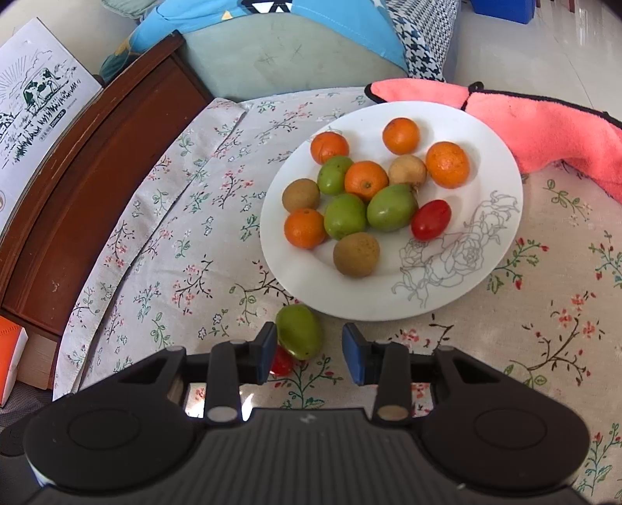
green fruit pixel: x=299, y=330
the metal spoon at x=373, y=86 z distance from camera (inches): Not in view.
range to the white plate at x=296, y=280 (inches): 7.8
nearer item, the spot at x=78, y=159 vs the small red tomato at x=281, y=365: small red tomato at x=281, y=365
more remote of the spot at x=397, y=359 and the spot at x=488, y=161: spot at x=488, y=161
